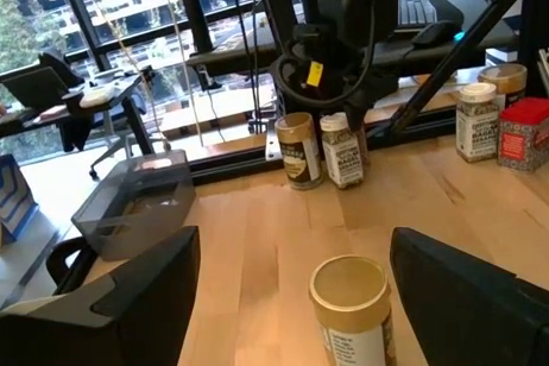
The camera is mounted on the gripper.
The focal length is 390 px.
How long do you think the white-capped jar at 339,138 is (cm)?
About 11.4cm, I think.

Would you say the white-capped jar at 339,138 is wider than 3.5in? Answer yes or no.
No.

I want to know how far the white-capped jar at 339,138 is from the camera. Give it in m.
About 0.552m from the camera.

